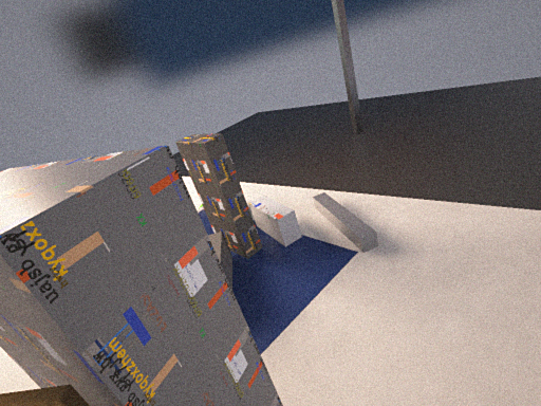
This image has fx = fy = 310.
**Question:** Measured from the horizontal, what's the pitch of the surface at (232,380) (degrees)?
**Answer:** 90

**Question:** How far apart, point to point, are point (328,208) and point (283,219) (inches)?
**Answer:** 3.4

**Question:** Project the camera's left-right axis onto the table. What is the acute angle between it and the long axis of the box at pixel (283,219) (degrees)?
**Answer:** 59

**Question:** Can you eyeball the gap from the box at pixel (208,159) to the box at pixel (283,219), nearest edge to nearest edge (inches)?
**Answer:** 1.0

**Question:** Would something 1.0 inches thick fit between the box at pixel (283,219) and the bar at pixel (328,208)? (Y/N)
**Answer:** Y.

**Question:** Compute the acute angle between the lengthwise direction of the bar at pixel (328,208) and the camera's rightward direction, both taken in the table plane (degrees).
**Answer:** 73

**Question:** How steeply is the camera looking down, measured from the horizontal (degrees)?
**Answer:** 26

